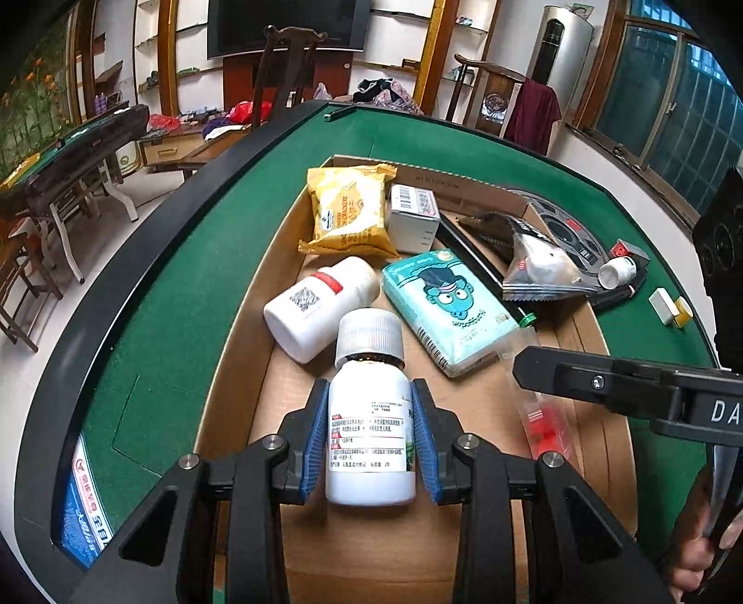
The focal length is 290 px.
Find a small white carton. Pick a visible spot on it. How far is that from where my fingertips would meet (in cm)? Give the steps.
Where the fingertips would meet: pixel (369, 388), depth ~ 13.1 cm
Small white carton: pixel (413, 215), depth ~ 17.8 cm
Ahead = object depth - fingertip depth = 17.8 - 13.1 = 4.7 cm
Right of the fingertips ~ 2.8 cm
Down from the fingertips ~ -9.8 cm
Total distance = sqrt(ahead**2 + right**2 + down**2) = sqrt(4.7**2 + 2.8**2 + (-9.8)**2) = 11.2 cm
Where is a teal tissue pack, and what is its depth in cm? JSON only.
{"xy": [448, 308], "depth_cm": 15.2}
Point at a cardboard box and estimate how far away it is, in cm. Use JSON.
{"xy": [241, 372], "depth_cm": 11.2}
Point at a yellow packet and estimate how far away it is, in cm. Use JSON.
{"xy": [348, 212], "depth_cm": 17.1}
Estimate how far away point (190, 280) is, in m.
0.167
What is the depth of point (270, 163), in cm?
29.1
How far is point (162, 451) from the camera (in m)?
0.101
